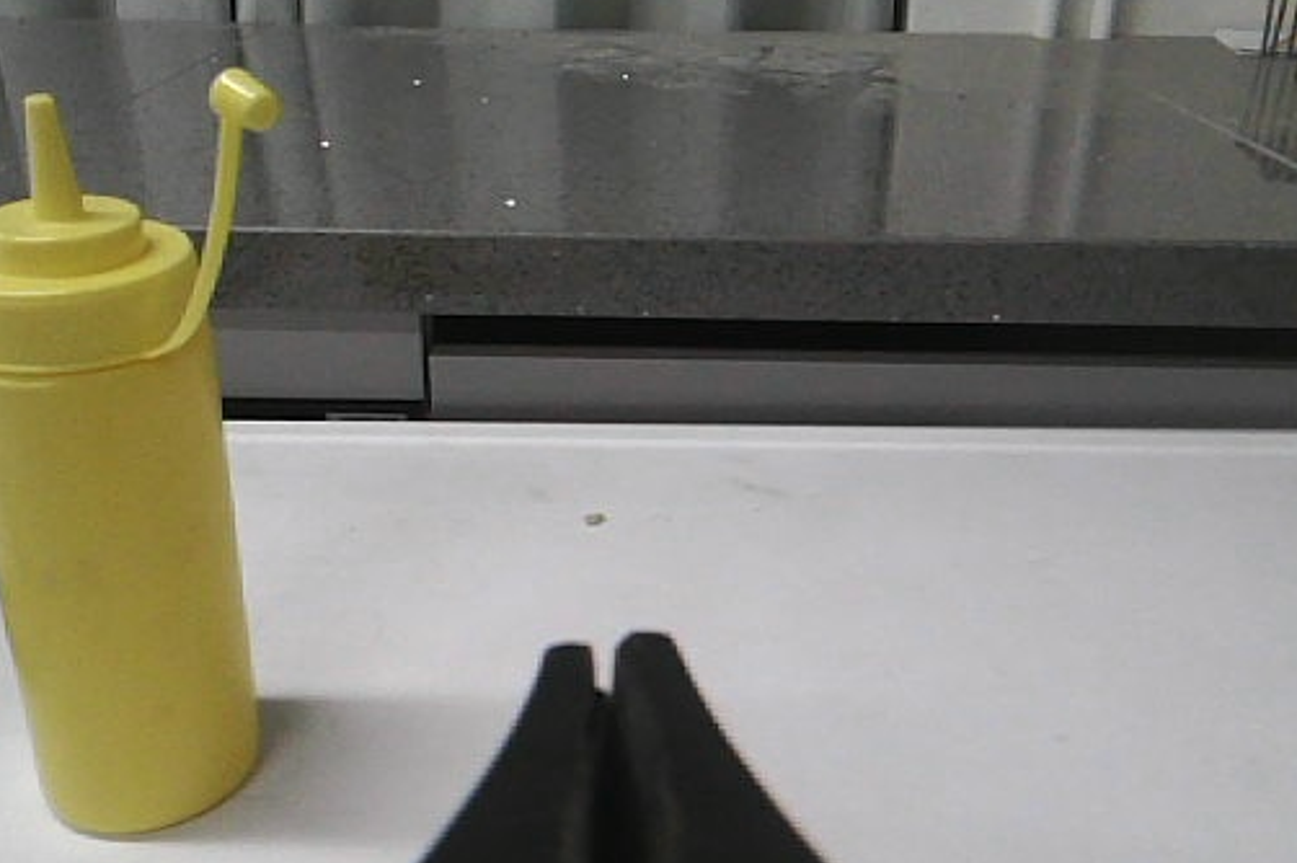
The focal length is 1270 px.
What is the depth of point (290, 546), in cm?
51.0
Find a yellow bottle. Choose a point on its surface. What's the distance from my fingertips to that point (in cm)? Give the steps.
Where the fingertips would meet: pixel (639, 737), depth ≈ 11.7 cm
Yellow bottle: pixel (78, 339), depth ≈ 30.1 cm
Ahead = object depth - fingertip depth = 30.1 - 11.7 = 18.4 cm
Right of the fingertips ≈ -12.7 cm
Down from the fingertips ≈ -4.3 cm
Distance = sqrt(ahead^2 + right^2 + down^2) = sqrt(18.4^2 + (-12.7)^2 + (-4.3)^2) = 22.8 cm
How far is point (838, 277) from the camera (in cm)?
57.8
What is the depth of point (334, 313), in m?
0.599
